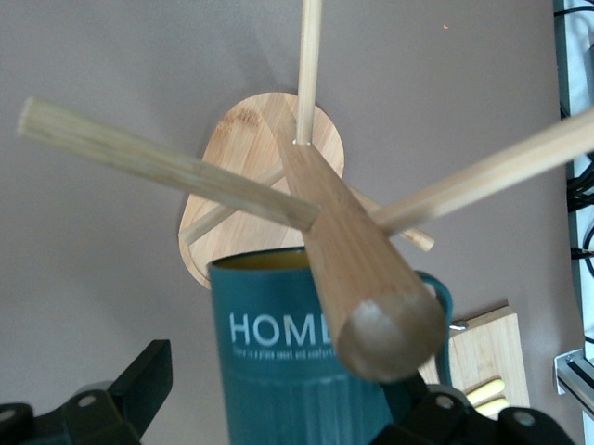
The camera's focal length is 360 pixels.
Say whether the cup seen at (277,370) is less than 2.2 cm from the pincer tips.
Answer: No
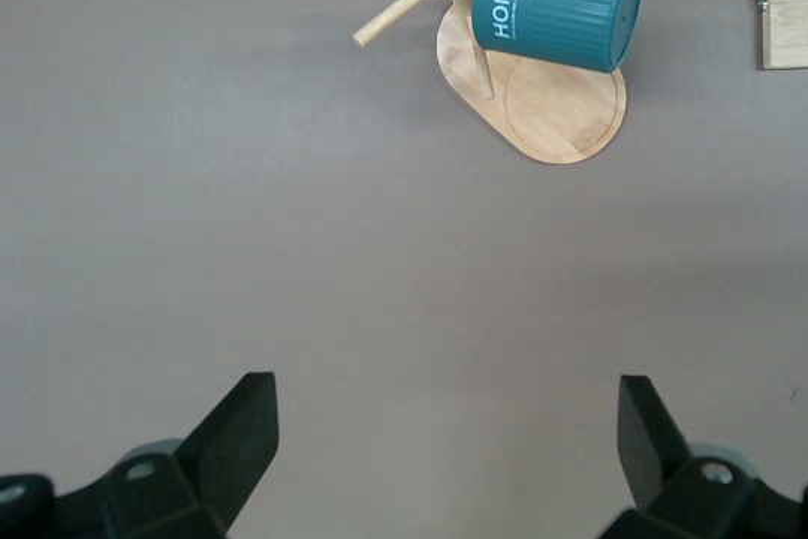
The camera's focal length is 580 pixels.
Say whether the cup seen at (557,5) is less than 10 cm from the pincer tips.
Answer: No
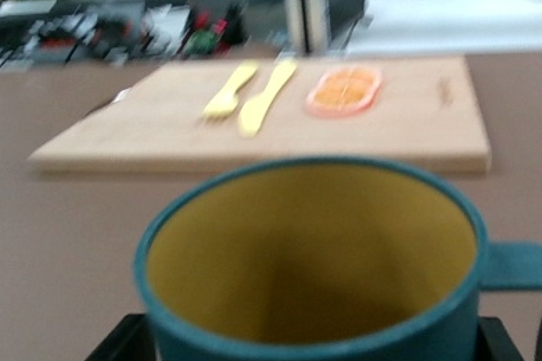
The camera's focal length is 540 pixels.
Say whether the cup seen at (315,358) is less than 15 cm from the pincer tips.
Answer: Yes
